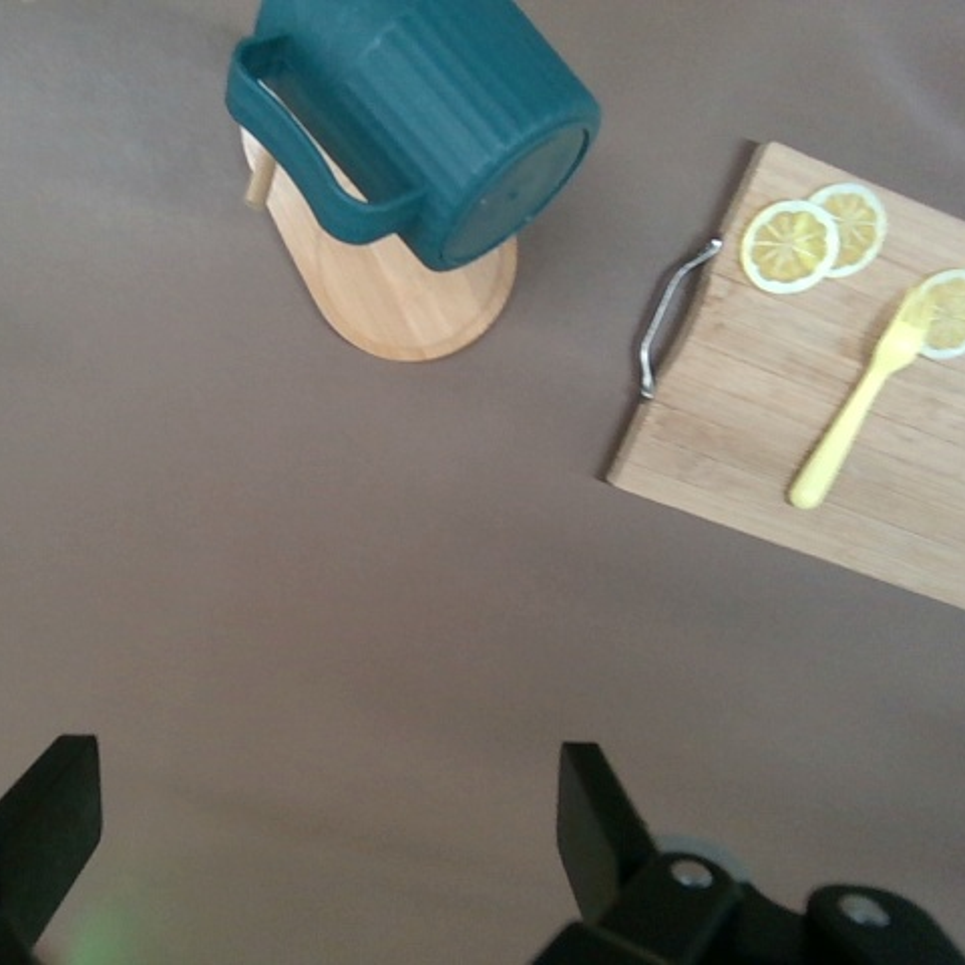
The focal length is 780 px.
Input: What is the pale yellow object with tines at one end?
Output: It is a yellow fork.
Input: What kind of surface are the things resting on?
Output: A plain grayish-brown surface
Input: Left of the end effector or right of it, where's the cup seen at (437, 111)?
Output: Right.
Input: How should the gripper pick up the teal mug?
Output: Grip it by its handle and lift it gently clear of the wooden stand before moving it away.
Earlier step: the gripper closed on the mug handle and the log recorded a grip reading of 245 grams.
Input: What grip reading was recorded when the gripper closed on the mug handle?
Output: 245 grams
Input: How much reach is still needed along the approach axis to get level with the cup seen at (437, 111)?
Output: Approx. 0.086 meters.
